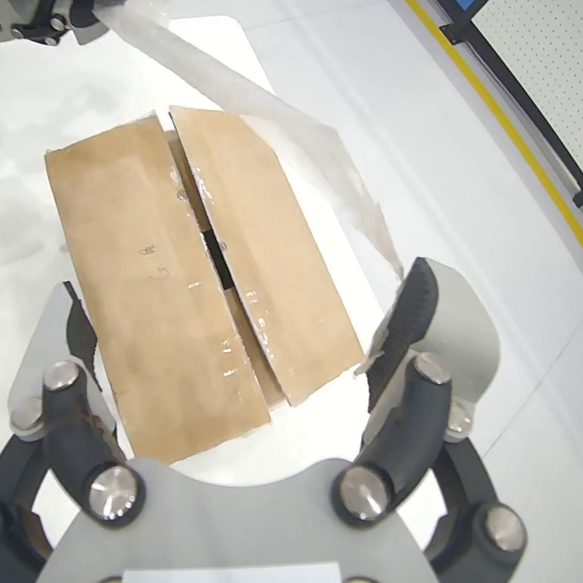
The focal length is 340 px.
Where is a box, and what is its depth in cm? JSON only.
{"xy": [216, 309], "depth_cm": 30.2}
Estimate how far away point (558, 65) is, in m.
1.532
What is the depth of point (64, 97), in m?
0.519
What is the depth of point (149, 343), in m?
0.294
